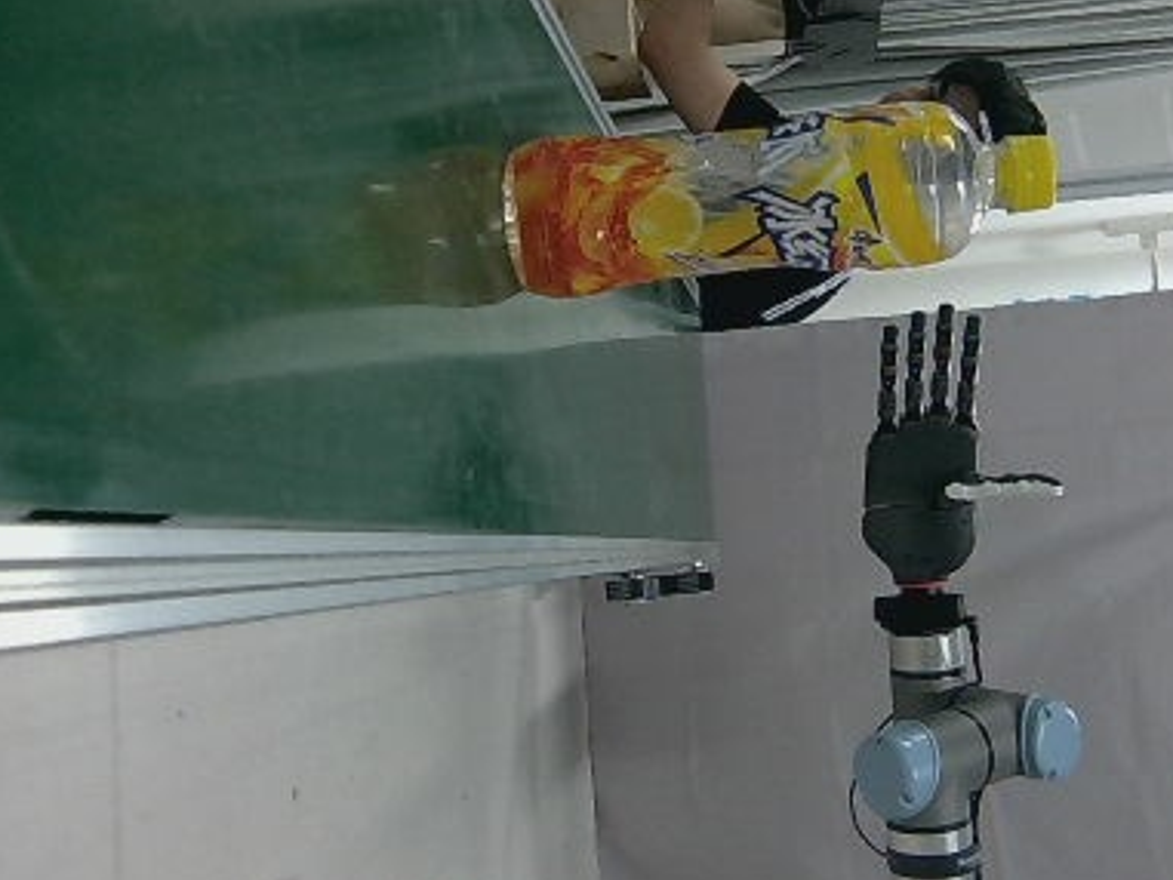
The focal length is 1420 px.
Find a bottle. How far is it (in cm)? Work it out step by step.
Location: (691, 210)
Edge pixels: (774, 127), (786, 265)
Size in the image = sqrt((786 - 774)**2 + (265 - 127)**2) = 139 px
Real size ~ 5.7 cm
Distance from the camera = focal length * real size / size in the image = 1420 * 5.7 / 139 = 58.2 cm
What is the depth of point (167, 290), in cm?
25.5
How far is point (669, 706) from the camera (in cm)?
177.2
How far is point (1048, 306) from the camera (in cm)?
176.6
